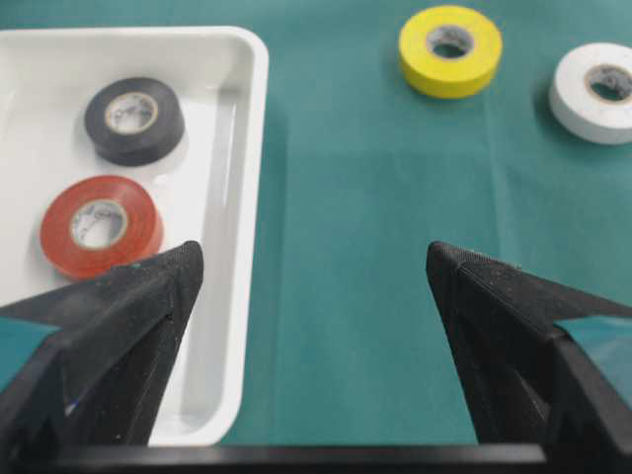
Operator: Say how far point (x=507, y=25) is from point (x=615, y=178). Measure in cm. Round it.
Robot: 15cm
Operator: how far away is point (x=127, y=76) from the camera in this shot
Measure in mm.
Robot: 478mm
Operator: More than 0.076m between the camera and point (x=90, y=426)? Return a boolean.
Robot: True
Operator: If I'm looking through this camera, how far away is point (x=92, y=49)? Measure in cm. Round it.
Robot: 46cm
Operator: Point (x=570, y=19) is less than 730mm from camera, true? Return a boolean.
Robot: True
